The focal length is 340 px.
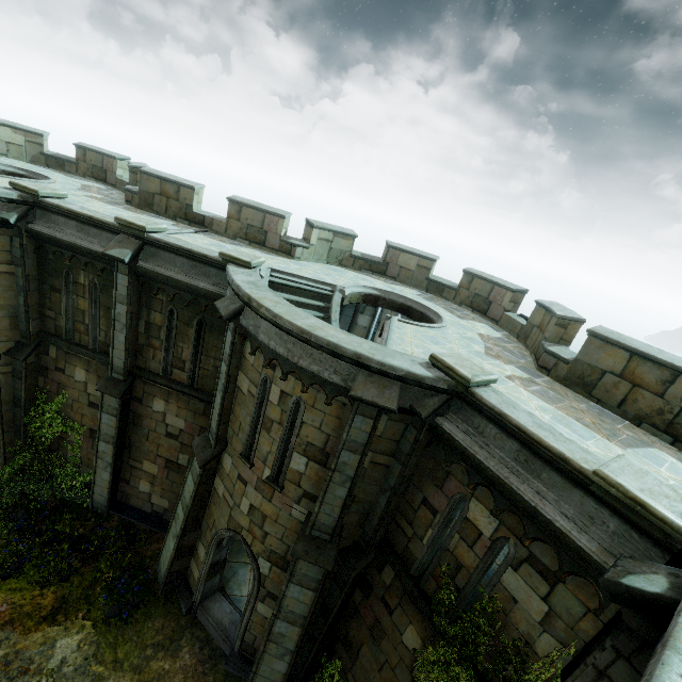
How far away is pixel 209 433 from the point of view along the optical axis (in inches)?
386

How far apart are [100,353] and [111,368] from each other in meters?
0.87

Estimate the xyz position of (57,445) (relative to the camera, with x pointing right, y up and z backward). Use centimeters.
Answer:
(-1072, -396, -1287)

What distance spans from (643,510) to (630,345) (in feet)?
14.6

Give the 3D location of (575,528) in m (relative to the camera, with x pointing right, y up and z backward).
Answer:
(3.32, -2.64, -4.82)

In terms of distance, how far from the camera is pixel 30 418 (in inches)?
475

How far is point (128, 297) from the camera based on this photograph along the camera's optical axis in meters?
10.1

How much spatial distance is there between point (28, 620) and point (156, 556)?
129 inches

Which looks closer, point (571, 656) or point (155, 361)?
point (571, 656)

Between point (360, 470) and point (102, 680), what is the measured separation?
9241 mm

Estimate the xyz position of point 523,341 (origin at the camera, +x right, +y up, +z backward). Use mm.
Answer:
(5887, -17, -10984)

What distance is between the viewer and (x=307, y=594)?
8.10m

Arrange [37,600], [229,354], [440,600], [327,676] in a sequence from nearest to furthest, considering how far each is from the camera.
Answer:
[440,600] < [229,354] < [327,676] < [37,600]

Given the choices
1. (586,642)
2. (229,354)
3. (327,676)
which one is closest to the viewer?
(586,642)

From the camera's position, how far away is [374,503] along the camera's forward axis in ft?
25.7

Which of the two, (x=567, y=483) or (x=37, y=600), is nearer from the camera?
(x=567, y=483)

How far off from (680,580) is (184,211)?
1545 cm

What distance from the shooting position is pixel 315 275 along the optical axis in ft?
38.1

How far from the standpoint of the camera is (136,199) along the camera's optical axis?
1334cm

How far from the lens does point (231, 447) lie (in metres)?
9.32

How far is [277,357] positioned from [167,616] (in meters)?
9.61

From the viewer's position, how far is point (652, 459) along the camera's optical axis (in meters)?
5.92

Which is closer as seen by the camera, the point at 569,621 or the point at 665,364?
the point at 569,621
